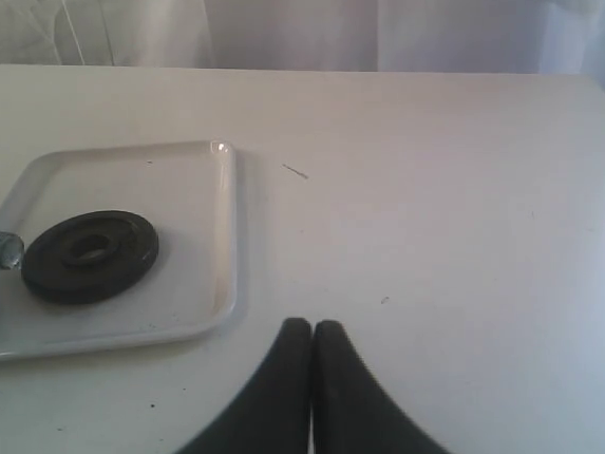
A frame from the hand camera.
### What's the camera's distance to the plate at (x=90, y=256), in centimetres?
Approx. 41 centimetres

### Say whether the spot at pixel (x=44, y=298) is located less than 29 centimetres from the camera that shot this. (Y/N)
N

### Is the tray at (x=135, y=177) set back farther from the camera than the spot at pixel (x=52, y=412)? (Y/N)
Y

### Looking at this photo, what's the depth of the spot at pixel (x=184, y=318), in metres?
Approx. 0.36 metres

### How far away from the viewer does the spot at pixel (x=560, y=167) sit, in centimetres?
Approx. 49 centimetres

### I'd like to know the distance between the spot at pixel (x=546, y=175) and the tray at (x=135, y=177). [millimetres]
Approx. 390 millimetres

